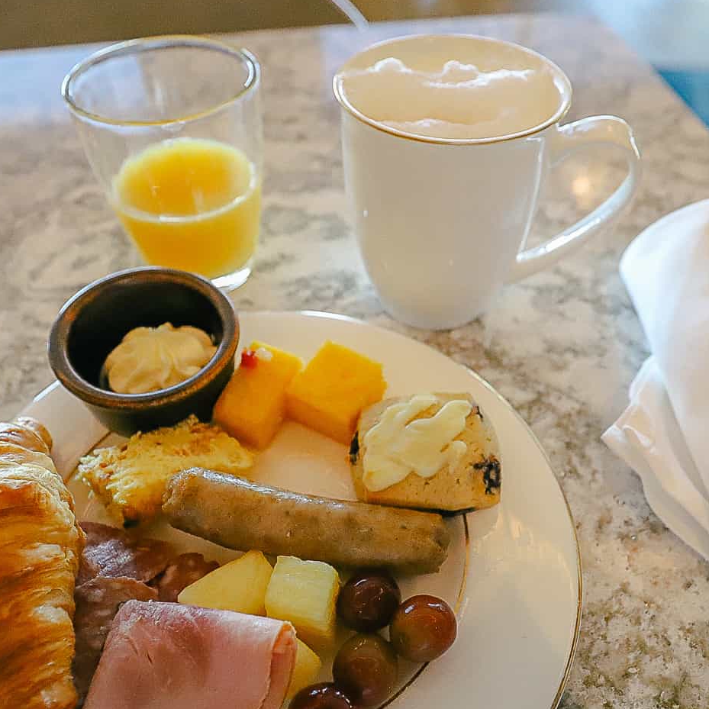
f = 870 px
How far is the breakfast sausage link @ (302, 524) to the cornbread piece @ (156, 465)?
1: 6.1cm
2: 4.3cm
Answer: 1: 6.1cm
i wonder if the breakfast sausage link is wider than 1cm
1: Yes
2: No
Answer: 1: Yes
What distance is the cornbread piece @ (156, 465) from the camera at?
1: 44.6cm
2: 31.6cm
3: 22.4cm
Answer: 2: 31.6cm
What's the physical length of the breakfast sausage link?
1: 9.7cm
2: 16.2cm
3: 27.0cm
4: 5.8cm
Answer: 1: 9.7cm
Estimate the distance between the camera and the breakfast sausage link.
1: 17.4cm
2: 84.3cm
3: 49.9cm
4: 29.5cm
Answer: 4: 29.5cm
